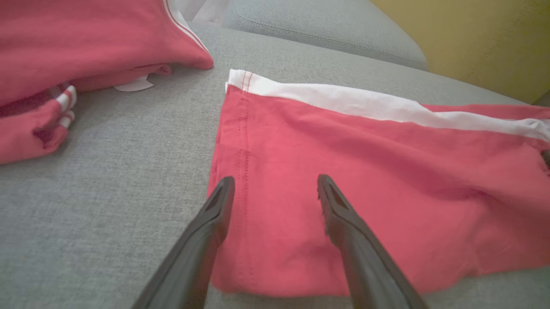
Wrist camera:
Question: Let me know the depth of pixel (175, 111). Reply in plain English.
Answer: About 159 mm from the camera.

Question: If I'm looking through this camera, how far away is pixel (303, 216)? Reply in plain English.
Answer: The camera is 121 mm from pixel (303, 216).

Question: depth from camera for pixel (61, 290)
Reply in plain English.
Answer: I'd say 87 mm.

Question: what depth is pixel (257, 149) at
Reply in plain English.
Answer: The camera is 142 mm from pixel (257, 149).

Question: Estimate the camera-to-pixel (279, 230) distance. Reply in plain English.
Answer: It's roughly 114 mm from the lens.

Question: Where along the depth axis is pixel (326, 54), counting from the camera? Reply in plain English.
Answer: 290 mm.

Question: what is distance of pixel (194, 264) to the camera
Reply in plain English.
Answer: I'd say 63 mm.

